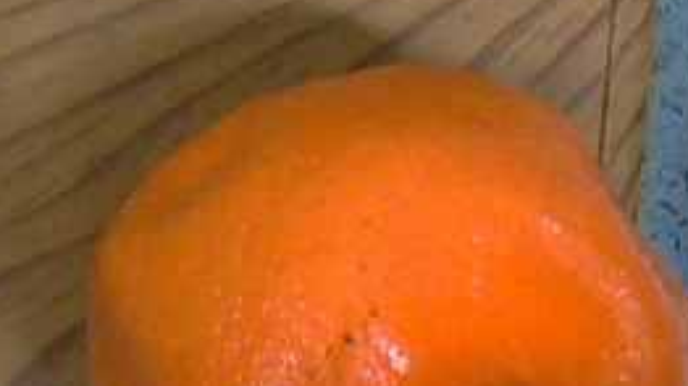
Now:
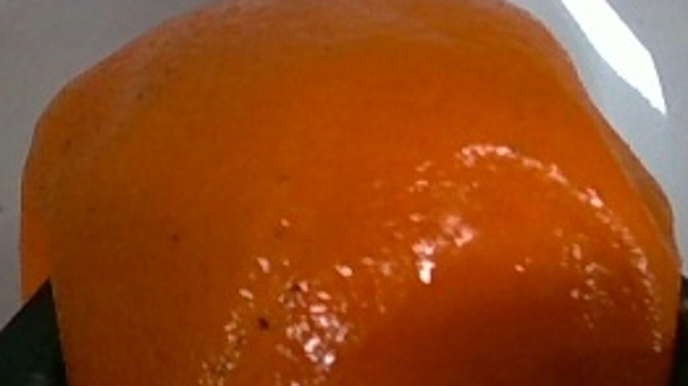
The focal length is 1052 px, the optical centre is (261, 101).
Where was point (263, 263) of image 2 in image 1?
moved
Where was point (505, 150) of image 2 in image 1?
moved
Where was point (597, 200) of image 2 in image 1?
moved
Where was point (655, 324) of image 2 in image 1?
on the gripper
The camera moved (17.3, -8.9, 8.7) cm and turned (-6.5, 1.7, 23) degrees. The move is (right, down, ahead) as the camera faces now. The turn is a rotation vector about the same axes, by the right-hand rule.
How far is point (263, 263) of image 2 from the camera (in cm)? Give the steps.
Same point in image 1: it moved, so can't triangulate
Estimated depth ≈ 7.4 cm
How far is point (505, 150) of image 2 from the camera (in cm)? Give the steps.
Same point in image 1: it moved, so can't triangulate
Estimated depth ≈ 7.8 cm
